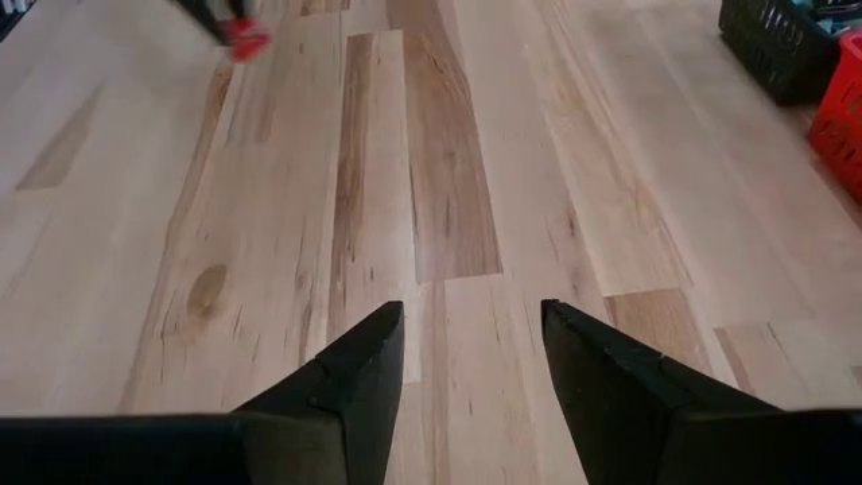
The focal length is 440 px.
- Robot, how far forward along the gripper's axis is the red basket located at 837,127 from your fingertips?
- approx. 5.4 inches
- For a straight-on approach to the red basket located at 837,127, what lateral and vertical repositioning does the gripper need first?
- right by 7.7 inches, then up by 1.3 inches
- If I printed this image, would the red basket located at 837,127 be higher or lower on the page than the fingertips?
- higher
